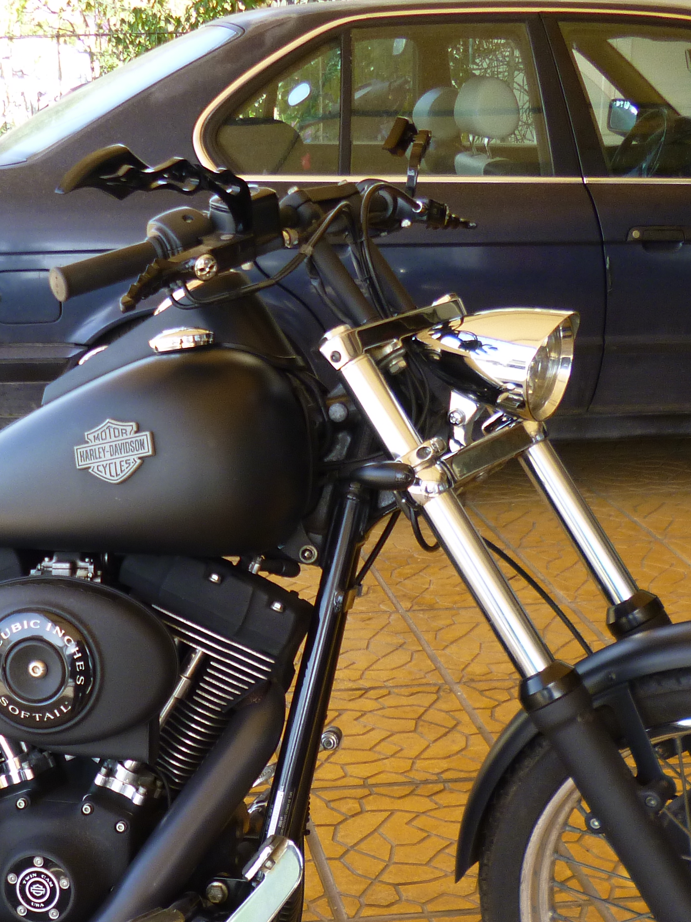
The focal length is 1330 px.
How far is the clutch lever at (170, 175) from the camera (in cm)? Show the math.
Edges: (66, 172), (254, 216)
Physical size ≈ 19.2 cm
Size in the image = √((254 − 66)² + (216 − 172)²) = 193 px
Depth = focal length × physical size / size in the image = 1330 × 19.2 / 193 = 132.3 cm
